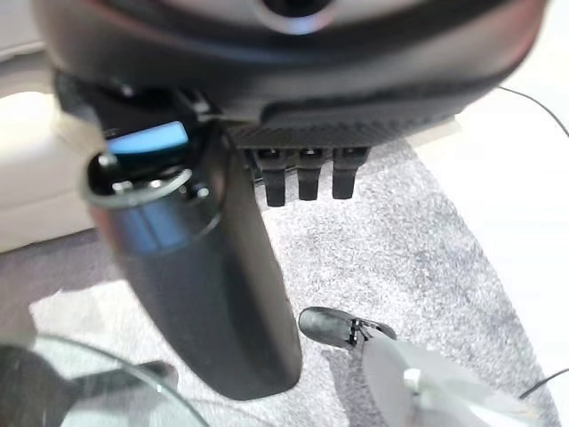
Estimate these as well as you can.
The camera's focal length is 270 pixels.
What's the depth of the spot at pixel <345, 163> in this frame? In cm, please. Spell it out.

twelve centimetres

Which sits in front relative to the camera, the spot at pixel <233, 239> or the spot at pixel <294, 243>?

the spot at pixel <233, 239>

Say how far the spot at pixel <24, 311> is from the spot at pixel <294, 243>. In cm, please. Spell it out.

sixty-five centimetres

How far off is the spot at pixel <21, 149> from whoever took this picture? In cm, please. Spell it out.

forty-one centimetres

